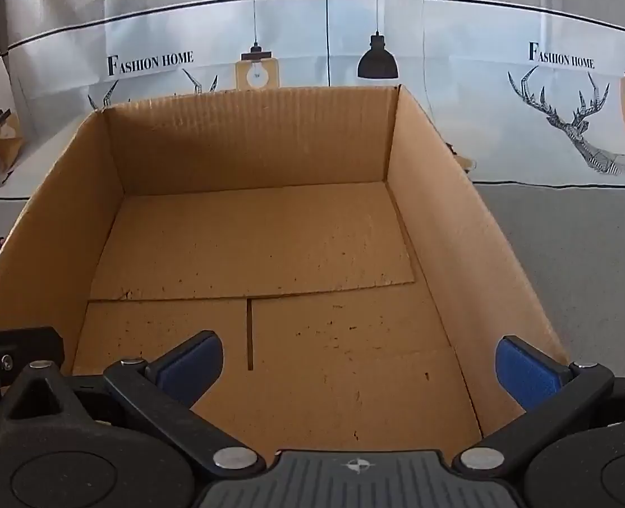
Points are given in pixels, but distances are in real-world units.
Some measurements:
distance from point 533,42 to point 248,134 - 18.3 in
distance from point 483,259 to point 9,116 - 24.9 in
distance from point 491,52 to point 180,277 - 20.4 in
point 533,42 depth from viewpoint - 20.0 in
